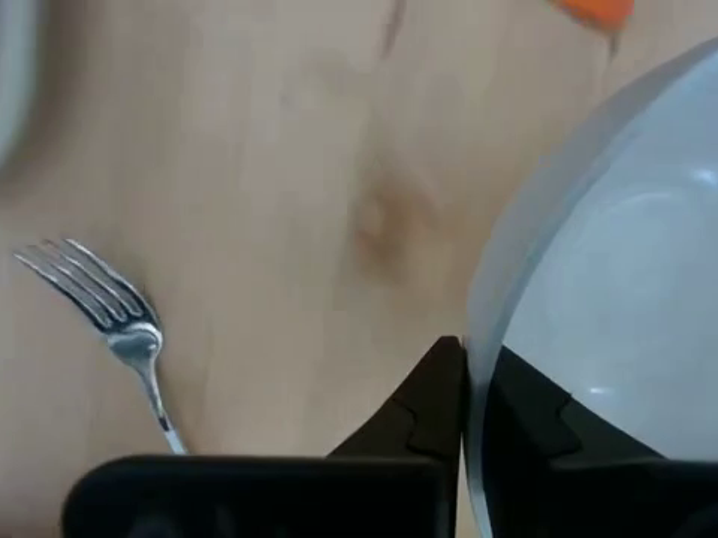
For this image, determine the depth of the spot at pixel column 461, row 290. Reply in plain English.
The spot at pixel column 461, row 290 appears at a camera distance of 0.206 m.
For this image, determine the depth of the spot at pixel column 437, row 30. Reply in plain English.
The spot at pixel column 437, row 30 appears at a camera distance of 0.190 m.
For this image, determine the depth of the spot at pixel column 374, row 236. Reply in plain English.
The spot at pixel column 374, row 236 appears at a camera distance of 0.204 m.
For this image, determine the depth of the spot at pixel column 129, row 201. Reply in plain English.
The spot at pixel column 129, row 201 appears at a camera distance of 0.206 m.
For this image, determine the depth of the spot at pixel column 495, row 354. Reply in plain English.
The spot at pixel column 495, row 354 appears at a camera distance of 0.084 m.
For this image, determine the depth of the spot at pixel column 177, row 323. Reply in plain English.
The spot at pixel column 177, row 323 appears at a camera distance of 0.214 m.
